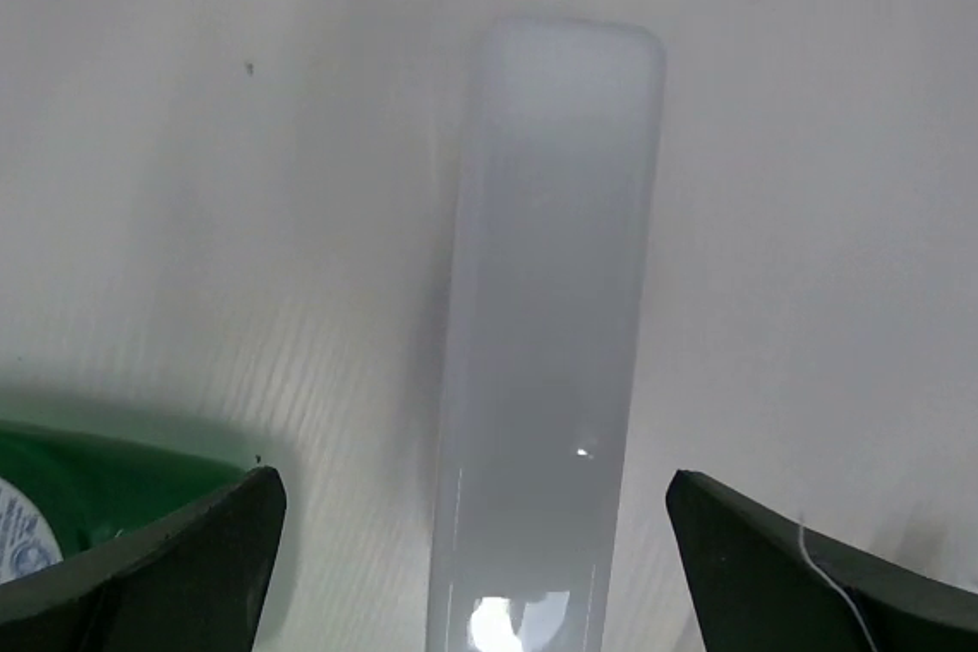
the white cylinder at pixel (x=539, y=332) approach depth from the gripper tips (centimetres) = 3.1
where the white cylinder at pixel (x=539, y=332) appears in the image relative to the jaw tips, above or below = above
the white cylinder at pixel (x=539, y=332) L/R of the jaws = right
